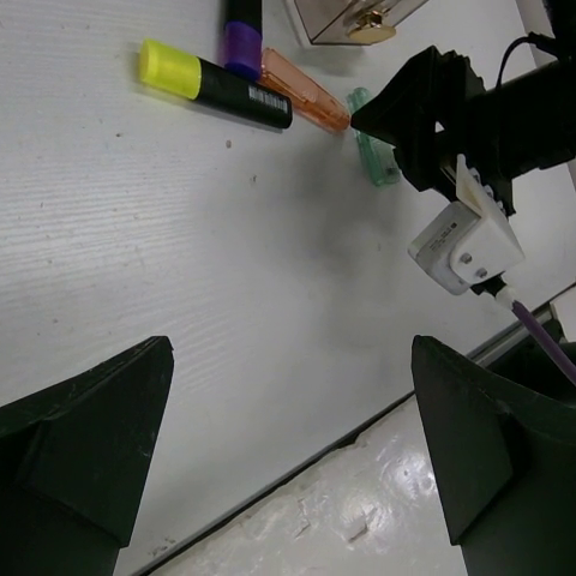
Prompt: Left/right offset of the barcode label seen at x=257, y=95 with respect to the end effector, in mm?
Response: left 26mm

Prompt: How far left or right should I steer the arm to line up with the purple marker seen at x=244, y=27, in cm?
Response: left 3.5cm

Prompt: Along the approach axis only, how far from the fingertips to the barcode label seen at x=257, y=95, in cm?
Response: around 21.4cm

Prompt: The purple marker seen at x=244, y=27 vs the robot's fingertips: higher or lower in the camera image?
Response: higher

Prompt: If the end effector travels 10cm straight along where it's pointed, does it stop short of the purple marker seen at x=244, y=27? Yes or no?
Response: yes

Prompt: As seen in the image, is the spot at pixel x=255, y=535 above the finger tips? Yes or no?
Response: no

